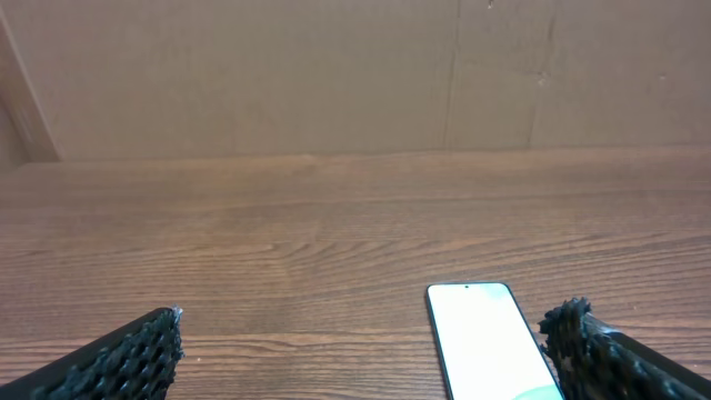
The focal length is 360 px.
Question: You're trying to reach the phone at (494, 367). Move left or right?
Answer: right

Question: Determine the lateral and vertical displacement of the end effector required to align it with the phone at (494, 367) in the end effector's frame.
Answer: 10.0 centimeters to the right, 14.9 centimeters down

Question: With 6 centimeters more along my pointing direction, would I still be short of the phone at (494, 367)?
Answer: Yes

